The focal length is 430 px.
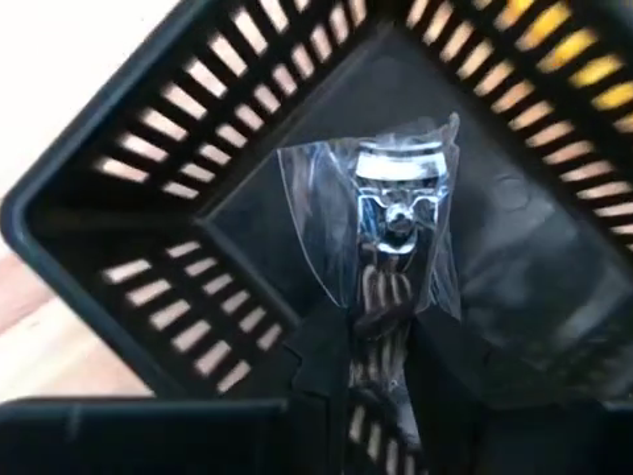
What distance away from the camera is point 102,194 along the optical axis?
10.0 cm

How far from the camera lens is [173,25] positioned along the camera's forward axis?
0.281ft

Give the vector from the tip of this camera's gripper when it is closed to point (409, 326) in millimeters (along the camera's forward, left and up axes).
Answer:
(-19, -4, 1)

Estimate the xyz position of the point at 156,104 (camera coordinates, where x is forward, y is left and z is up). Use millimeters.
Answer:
(92, 34, 28)

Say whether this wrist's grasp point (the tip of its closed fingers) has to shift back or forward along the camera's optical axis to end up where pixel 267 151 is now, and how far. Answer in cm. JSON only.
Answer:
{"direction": "forward", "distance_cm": 2.5}

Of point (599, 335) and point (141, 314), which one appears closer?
point (141, 314)

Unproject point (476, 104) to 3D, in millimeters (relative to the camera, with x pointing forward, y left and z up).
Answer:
(133, -51, 42)

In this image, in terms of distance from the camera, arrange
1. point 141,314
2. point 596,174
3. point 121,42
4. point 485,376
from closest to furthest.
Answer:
point 485,376
point 141,314
point 596,174
point 121,42

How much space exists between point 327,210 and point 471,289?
53 mm

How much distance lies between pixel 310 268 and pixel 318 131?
43 millimetres

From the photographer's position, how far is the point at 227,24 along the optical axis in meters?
0.092

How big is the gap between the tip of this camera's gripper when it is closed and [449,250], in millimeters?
37

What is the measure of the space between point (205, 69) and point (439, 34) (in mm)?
71

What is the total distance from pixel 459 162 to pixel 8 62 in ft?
0.474

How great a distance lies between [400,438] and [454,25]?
0.386 ft

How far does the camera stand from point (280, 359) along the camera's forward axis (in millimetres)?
70

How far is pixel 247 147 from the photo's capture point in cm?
12.8

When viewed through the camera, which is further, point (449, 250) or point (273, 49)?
point (449, 250)

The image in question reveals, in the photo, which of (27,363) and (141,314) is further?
(27,363)

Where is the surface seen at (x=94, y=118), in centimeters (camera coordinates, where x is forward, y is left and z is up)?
(8.4, 4.3, 2.3)

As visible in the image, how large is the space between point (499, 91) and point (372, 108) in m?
0.038

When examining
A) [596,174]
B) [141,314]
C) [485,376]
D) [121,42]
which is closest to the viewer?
[485,376]

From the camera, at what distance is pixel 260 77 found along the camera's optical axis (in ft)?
0.363

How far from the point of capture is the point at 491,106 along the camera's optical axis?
5.10 inches

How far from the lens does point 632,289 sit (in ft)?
0.423

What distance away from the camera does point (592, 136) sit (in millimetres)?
108

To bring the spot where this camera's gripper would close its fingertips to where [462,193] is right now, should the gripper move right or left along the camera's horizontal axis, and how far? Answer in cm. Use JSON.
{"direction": "right", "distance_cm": 3.1}
